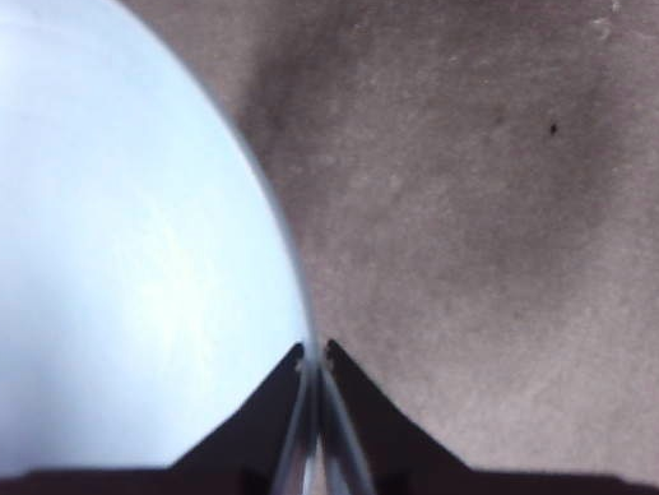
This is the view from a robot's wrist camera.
Taking depth into account, what's the distance between point column 550, row 323 and point column 620, row 15?
A. 83 millimeters B. 50 millimeters C. 228 millimeters D. 138 millimeters
=> D
quick check: point column 407, row 466 or point column 620, row 15 closer to cam?
A. point column 407, row 466 B. point column 620, row 15
=> A
Not the pixel distance, the real one: how far is point column 242, row 347 from point column 459, row 125?
A. 77 millimeters B. 117 millimeters C. 177 millimeters
=> C
Which sits closer to the camera, point column 467, row 184 or point column 242, row 347, in this frame?
A. point column 242, row 347 B. point column 467, row 184
=> A
What's the camera-distance offset of point column 550, row 323 beyond point column 236, row 296?
A. 108 millimeters B. 190 millimeters
=> A
